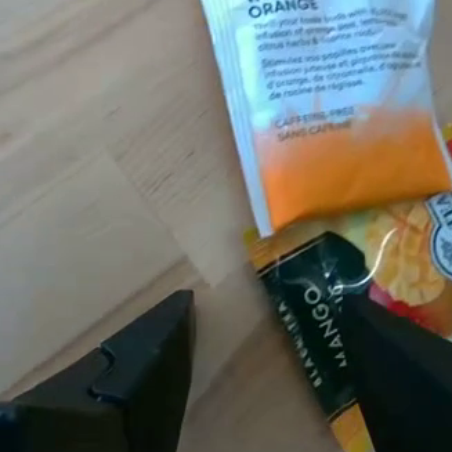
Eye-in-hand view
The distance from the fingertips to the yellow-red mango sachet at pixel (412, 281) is 4 cm.
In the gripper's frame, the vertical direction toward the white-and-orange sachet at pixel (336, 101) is up.
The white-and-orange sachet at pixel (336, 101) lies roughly 5 cm from the fingertips.
